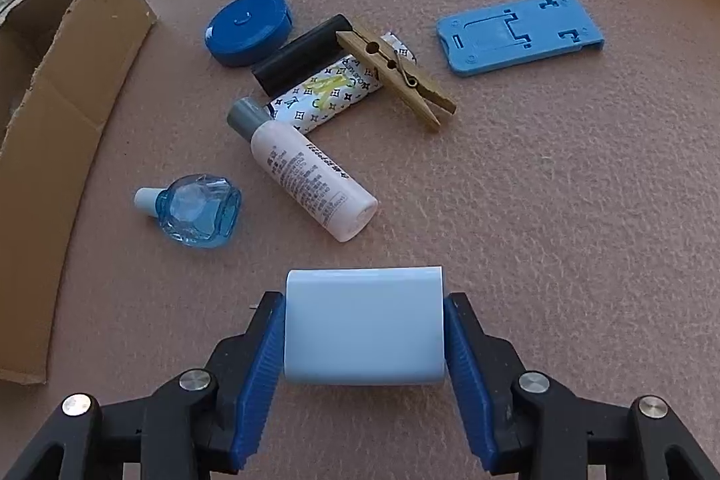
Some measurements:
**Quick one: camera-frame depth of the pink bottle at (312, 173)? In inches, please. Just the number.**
5.7

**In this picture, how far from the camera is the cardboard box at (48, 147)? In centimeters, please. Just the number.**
16.5

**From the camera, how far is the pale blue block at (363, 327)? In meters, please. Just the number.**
0.110

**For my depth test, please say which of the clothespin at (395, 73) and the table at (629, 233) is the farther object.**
clothespin

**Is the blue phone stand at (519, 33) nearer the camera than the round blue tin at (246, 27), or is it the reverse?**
blue phone stand

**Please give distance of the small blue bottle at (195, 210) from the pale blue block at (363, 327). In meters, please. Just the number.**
0.090

